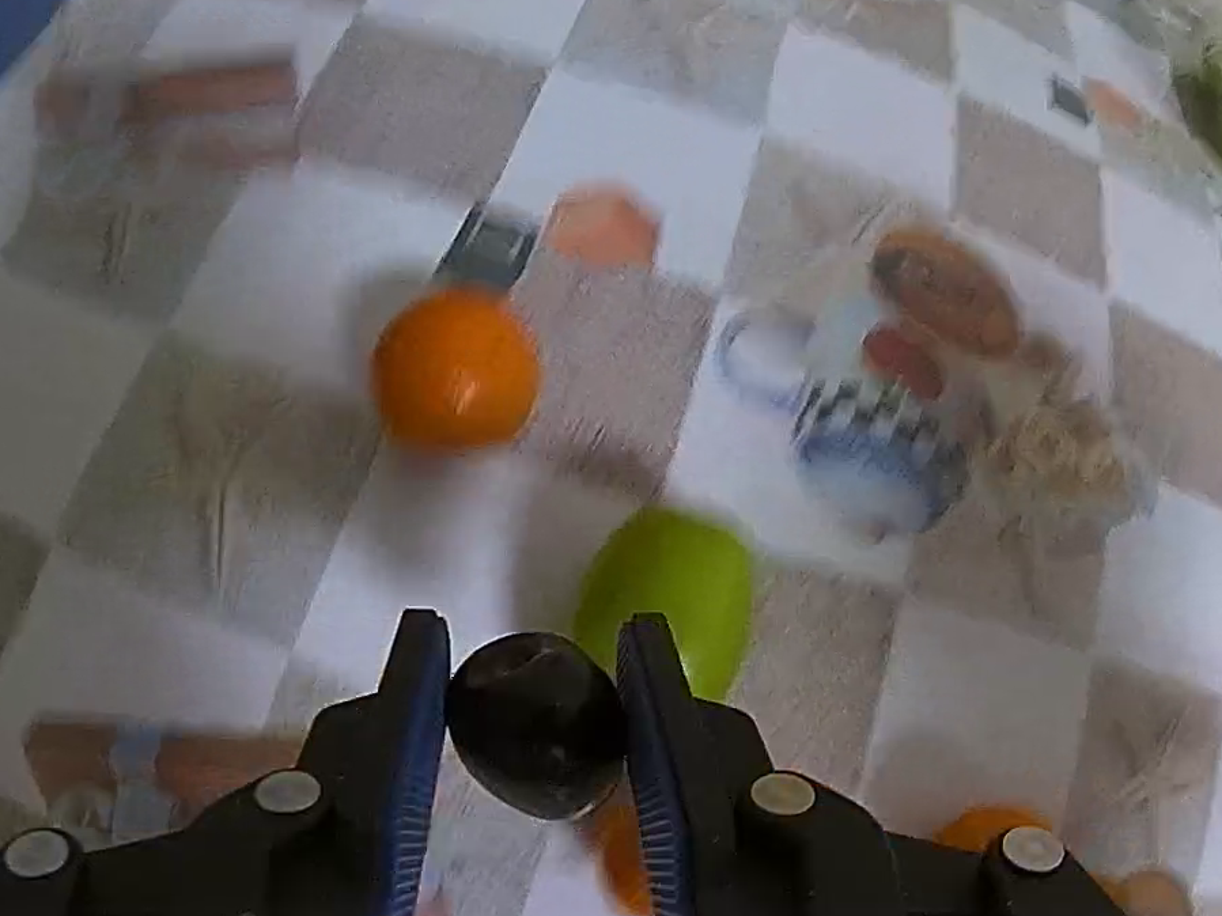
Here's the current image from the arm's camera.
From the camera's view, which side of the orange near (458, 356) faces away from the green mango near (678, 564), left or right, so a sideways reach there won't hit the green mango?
left
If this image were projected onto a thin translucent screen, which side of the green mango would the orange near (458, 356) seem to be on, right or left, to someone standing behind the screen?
right
